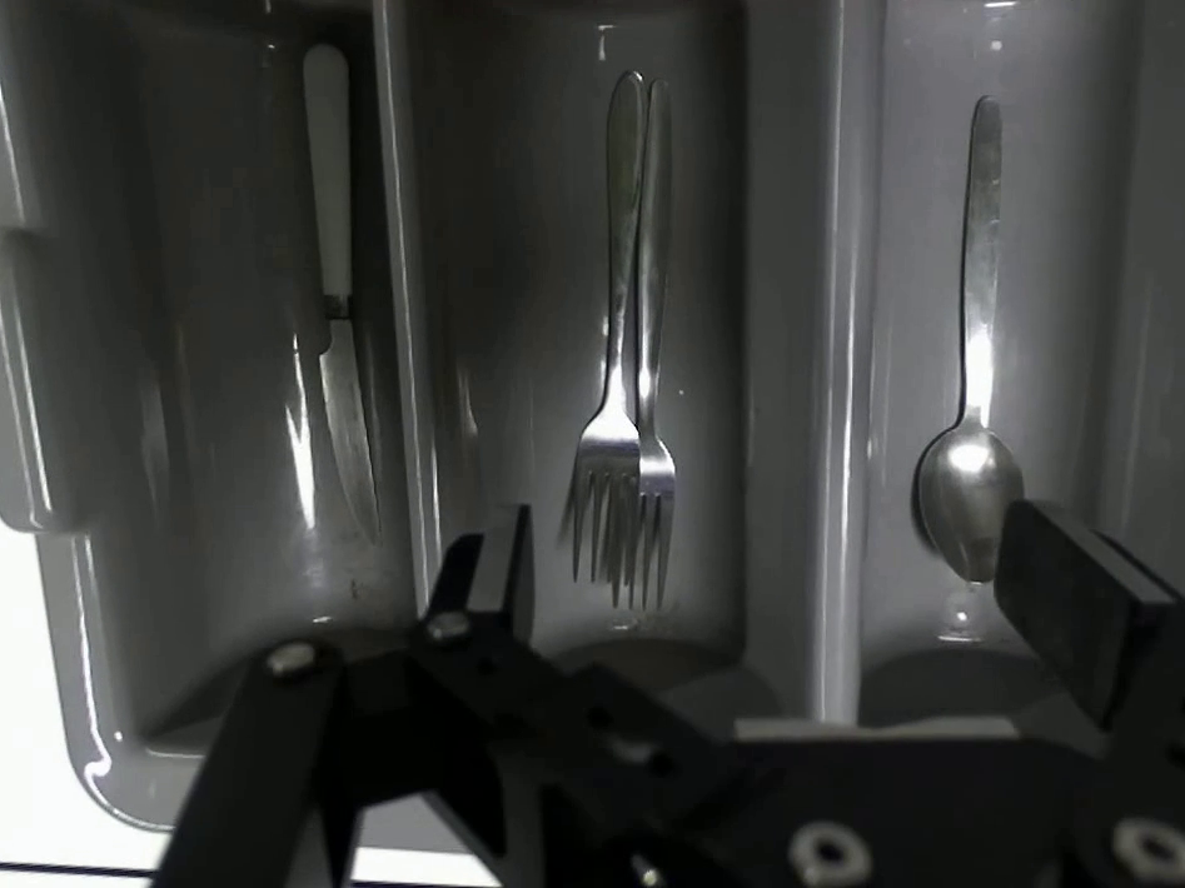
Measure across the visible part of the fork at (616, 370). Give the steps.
Actual span ≈ 19.2 cm
Edges: (596, 576), (643, 93)
Span in pixels = sqrt((643 - 596)^2 + (576 - 93)^2) = 485 px
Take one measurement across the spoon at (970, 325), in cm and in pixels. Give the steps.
Actual span ≈ 16.1 cm
Edges: (970, 153), (970, 580)
Span in pixels = 580 - 153 = 427 px
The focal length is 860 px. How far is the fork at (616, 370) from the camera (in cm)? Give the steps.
Depth = focal length * actual span / span in pixels = 860 * 19.2 / 485 = 34.0 cm
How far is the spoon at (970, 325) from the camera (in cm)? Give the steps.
Depth = focal length * actual span / span in pixels = 860 * 16.1 / 427 = 32.4 cm
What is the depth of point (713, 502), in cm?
34.9
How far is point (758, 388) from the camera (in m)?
0.33
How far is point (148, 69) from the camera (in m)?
0.30
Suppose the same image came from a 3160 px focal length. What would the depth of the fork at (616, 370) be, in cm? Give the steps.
Depth = focal length * actual span / span in pixels = 3160 * 19.2 / 485 = 125.1 cm
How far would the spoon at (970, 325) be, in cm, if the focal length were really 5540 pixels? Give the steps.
Depth = focal length * actual span / span in pixels = 5540 * 16.1 / 427 = 208.9 cm
